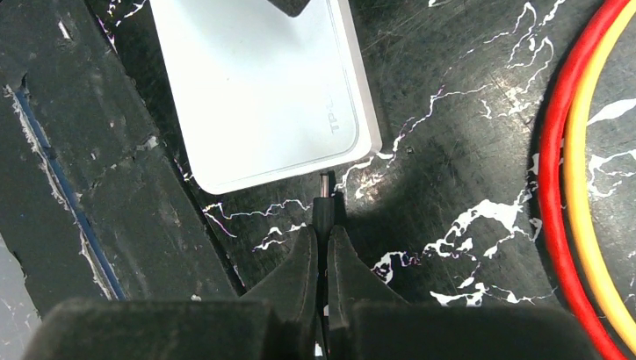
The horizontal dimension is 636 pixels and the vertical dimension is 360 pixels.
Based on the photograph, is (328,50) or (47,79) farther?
(47,79)

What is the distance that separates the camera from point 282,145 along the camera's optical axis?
0.13 meters

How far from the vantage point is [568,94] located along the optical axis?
11.4 cm

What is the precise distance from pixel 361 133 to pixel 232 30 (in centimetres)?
5.8

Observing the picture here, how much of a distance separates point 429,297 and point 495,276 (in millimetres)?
25

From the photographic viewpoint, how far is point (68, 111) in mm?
196

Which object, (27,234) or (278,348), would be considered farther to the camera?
(27,234)

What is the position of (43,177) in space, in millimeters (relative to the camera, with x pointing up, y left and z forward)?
(1, 143, 200)

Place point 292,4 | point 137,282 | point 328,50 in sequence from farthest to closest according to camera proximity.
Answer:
1. point 137,282
2. point 328,50
3. point 292,4

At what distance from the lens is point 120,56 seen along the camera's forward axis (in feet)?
0.59

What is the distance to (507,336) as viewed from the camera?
32 millimetres

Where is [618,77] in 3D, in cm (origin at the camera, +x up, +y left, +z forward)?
(3.3, -9.6, 11.7)

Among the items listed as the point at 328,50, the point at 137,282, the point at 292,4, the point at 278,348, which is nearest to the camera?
the point at 278,348

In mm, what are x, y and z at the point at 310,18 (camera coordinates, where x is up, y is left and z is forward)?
(52, 2, 124)

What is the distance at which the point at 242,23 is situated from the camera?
0.13m

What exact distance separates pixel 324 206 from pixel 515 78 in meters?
0.08

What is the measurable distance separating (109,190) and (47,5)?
0.10 meters

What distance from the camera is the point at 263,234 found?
0.535 feet

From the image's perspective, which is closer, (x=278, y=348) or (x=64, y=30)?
(x=278, y=348)

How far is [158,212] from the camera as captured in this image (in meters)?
0.18

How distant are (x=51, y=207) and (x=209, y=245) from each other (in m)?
0.09

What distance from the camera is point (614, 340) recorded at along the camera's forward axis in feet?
0.40

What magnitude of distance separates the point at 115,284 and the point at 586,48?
0.722ft
